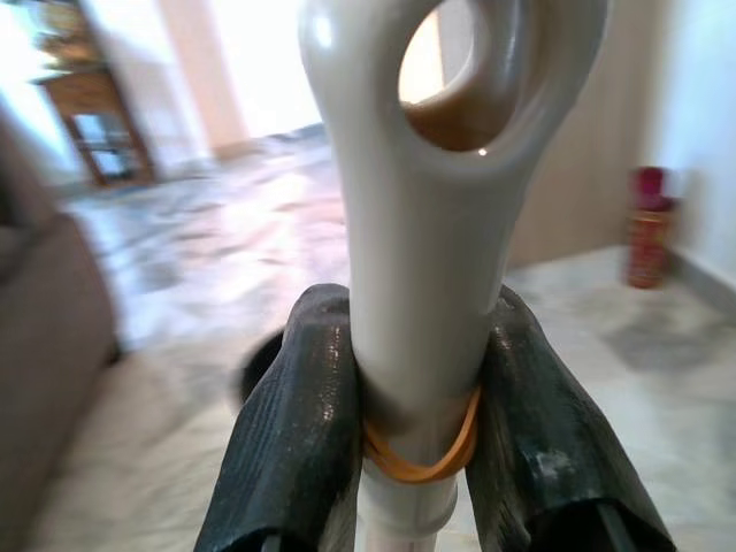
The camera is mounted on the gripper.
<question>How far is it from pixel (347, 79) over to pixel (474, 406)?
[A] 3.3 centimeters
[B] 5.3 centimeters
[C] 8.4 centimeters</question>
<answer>B</answer>
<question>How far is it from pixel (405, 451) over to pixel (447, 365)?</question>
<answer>1.6 centimeters</answer>
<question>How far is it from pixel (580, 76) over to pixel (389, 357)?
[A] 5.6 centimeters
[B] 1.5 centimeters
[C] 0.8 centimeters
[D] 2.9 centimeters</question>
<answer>A</answer>
